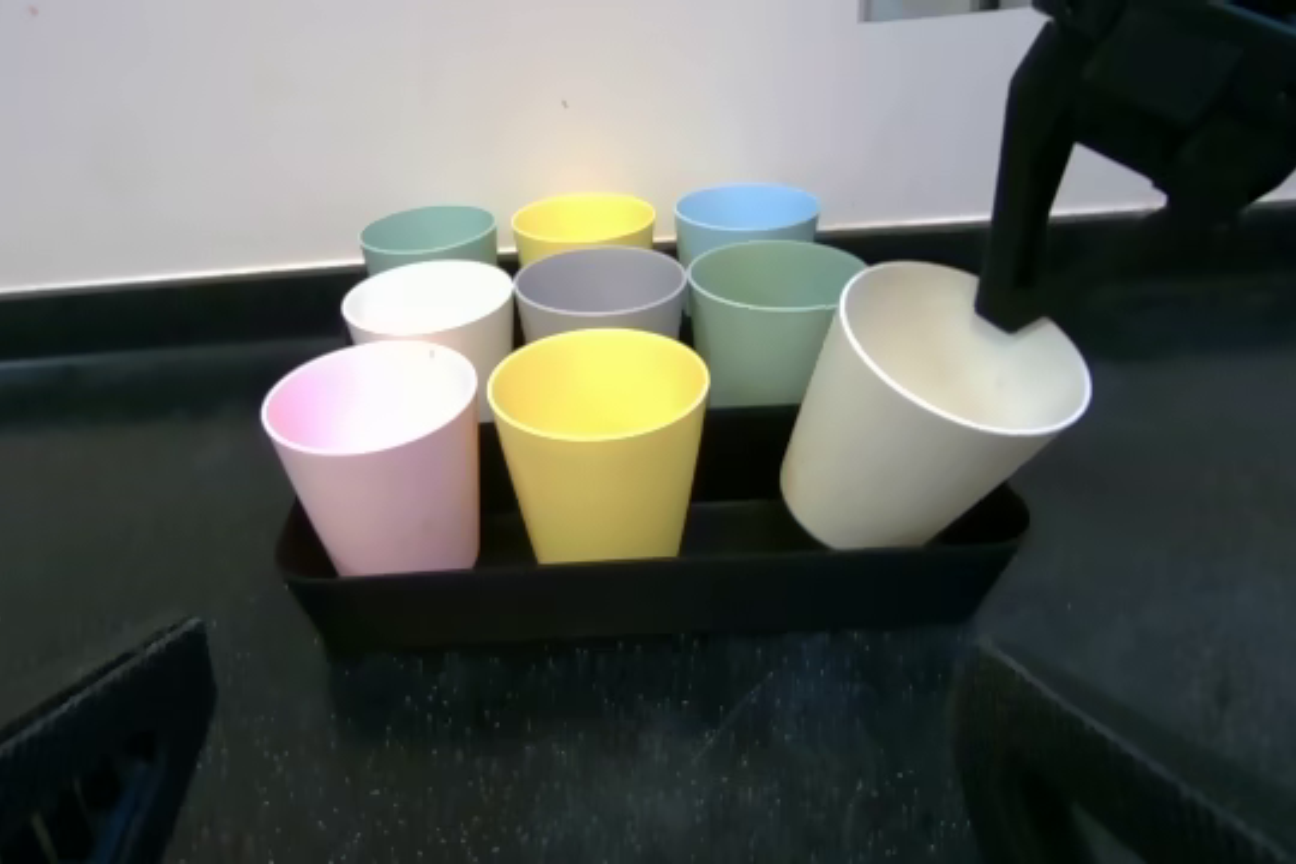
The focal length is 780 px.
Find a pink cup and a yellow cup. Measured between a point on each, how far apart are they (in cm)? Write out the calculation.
Pink cup: at (373, 409), depth ≈ 33.2 cm
Yellow cup: at (596, 392), depth ≈ 32.9 cm
Difference in the image plane ≈ 9.5 cm
Depth difference = 33.2 - 32.9 = 0.3 cm
Straight-line distance = √(difference in the image plane² + depth difference²) = √(9.5² + 0.3²) = 9.5 cm
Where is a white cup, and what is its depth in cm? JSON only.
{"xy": [922, 358], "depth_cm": 27.0}
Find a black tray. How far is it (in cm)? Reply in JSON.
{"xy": [752, 577], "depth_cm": 28.0}
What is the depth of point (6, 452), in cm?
45.9
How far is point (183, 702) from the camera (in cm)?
9.2
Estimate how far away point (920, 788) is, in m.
0.239
